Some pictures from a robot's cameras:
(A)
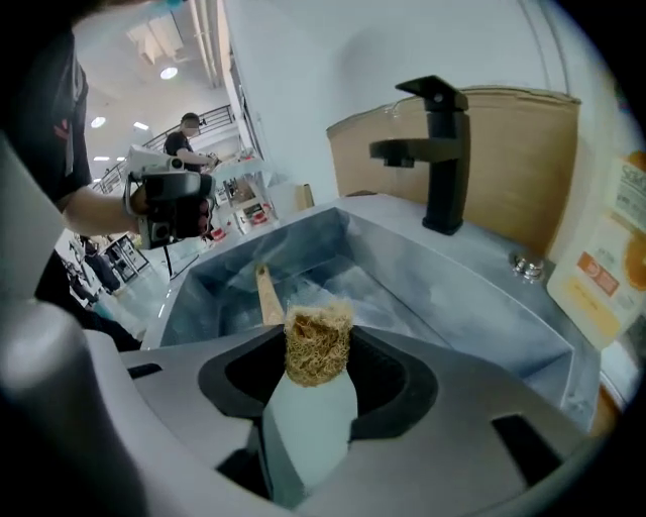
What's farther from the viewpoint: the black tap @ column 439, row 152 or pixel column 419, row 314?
Pixel column 419, row 314.

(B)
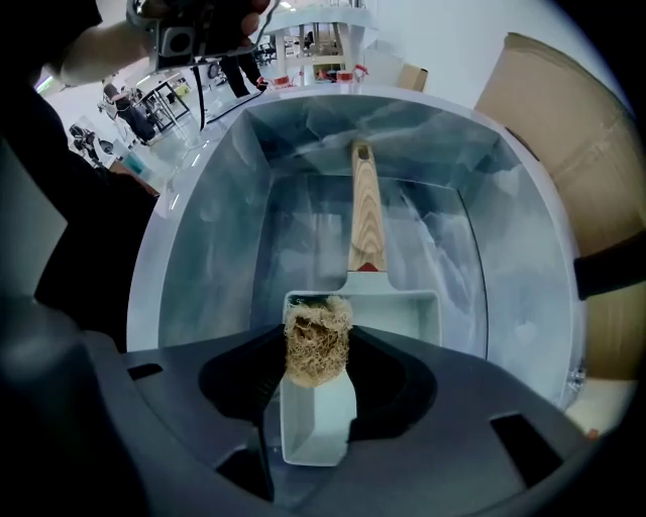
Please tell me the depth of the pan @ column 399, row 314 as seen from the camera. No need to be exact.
Roughly 0.16 m.

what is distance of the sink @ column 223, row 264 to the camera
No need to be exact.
Roughly 0.12 m.

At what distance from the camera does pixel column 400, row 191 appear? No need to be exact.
Roughly 0.22 m.

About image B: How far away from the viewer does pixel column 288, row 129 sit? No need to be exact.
Roughly 0.15 m.

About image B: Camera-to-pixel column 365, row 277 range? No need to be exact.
Roughly 0.14 m.

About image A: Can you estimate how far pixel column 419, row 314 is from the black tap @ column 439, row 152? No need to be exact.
Roughly 0.23 m.

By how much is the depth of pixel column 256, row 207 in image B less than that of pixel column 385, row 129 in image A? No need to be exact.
0.08 m.

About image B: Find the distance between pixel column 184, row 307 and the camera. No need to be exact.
Roughly 0.08 m.

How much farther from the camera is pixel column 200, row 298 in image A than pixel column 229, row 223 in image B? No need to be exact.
0.11 m.

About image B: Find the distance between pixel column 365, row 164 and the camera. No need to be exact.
Roughly 0.15 m.

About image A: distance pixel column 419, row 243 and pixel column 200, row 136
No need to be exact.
Roughly 7.14 m.

